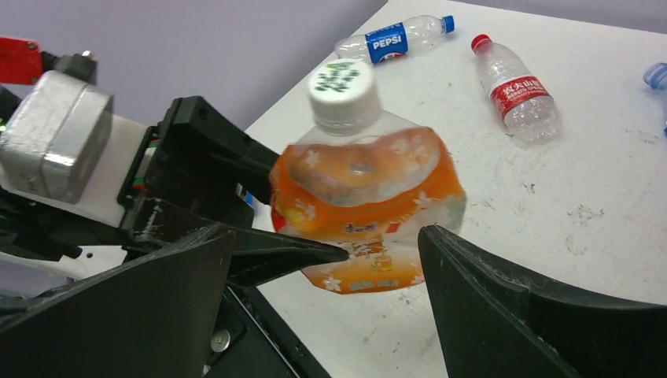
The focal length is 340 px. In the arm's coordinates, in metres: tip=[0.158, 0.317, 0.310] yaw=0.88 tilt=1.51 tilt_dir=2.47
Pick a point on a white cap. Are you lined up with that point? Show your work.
White cap: at (344, 96)
Going straight down, the gripper lands at: (419, 358)
Gap right in the picture ≈ 0.023 m, ignoring height (the point only appears left of the landing spot because of the viewpoint)
Gap up in the picture ≈ 0.036 m
Picture right, in the arm's axes = (cos(yaw), sin(yaw)) = (cos(0.88), sin(0.88)) = (0.637, 0.771)
Picture up, in the arm's axes = (-sin(yaw), cos(yaw)) = (-0.771, 0.637)
Move = gap right * picture right + gap up * picture up = 0.023 * (0.637, 0.771) + 0.036 * (-0.771, 0.637) = (-0.013, 0.041) m
New position = tip + move = (0.158, 0.317) + (-0.013, 0.041) = (0.145, 0.358) m
Length of the move = sqrt((-0.013)^2 + 0.041^2) = 0.043 m
Lined up (within 0.02 m)? 0.043 >= 0.02, so no
